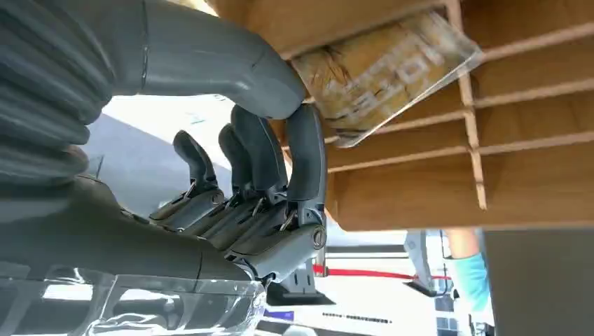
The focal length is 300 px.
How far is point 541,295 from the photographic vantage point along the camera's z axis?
23.0cm

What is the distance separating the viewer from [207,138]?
361 mm

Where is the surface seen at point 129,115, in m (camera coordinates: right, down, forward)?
(-0.186, -0.061, 0.333)

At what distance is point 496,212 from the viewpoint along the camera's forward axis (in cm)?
18.2

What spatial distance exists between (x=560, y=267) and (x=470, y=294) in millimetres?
677

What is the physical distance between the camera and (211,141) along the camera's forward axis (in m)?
0.376

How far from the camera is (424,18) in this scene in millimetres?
113

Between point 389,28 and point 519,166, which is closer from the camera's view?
point 389,28

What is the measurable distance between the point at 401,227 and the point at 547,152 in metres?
0.098

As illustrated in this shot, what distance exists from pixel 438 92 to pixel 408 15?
0.046 m

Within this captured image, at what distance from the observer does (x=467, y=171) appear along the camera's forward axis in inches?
7.81

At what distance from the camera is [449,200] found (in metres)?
0.197

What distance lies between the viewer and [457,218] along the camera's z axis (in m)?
0.191

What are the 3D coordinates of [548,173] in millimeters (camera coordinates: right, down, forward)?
(148, 2, 176)

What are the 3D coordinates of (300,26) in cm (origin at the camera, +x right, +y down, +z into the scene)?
(0.2, -6.7, 13.9)

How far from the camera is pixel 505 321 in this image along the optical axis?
23.0 cm

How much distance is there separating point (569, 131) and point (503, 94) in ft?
0.120

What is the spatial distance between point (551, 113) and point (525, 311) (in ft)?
0.555

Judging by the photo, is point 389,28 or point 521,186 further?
point 521,186

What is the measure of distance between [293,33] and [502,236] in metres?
0.255

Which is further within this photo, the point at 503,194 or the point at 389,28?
the point at 503,194
